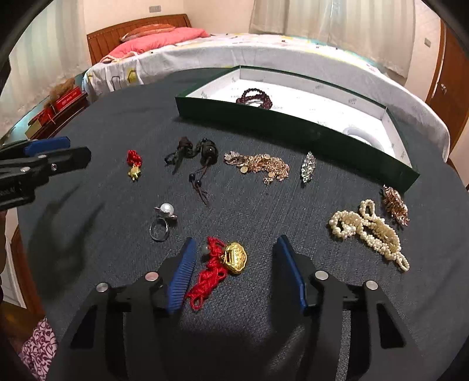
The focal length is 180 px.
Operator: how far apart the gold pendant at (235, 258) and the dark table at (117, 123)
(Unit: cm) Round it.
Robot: 31
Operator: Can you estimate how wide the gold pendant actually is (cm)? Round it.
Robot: 2
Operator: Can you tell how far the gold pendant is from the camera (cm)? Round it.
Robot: 11
